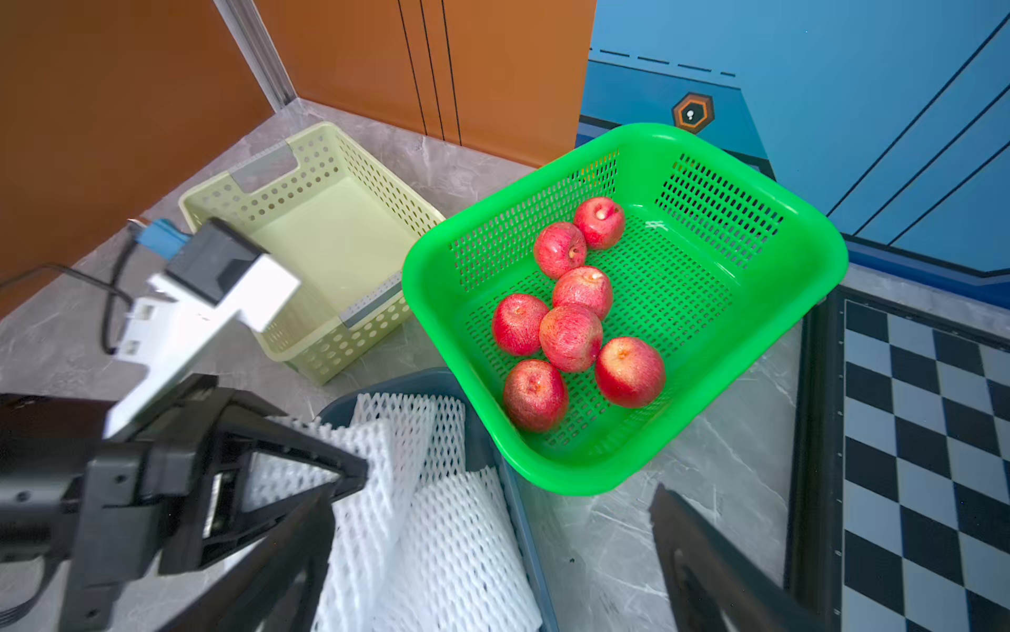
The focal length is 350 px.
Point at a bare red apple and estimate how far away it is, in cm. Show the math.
Position in the image: (629, 365)
Edges: (597, 361), (664, 383)
Size in pixels = sqrt((664 - 597)^2 + (383 - 361)^2) = 71 px
Physical size: about 6.0 cm
Depth = focal length * physical size / size in pixels = 350 * 6.0 / 71 = 29.6 cm
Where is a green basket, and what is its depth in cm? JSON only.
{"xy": [727, 257], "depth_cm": 42.3}
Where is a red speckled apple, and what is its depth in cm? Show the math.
Position in the image: (569, 325)
Edges: (540, 338), (602, 338)
Size in pixels = 602 - 540 = 62 px
Physical size: about 5.6 cm
Depth = focal length * physical size / size in pixels = 350 * 5.6 / 62 = 31.6 cm
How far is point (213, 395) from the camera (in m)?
0.178
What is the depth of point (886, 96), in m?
0.338
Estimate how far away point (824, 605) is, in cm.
24.3
